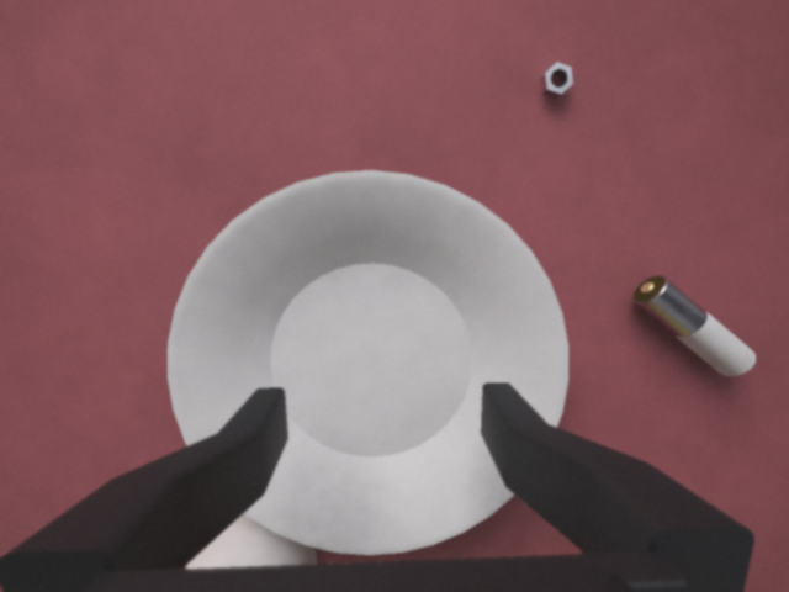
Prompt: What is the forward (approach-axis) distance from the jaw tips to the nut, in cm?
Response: 3.9 centimeters

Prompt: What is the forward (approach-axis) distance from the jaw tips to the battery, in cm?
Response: 2.3 centimeters

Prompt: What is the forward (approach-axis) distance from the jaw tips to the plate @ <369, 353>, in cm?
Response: 3.4 centimeters

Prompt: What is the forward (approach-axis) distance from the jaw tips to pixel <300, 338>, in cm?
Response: 3.4 centimeters

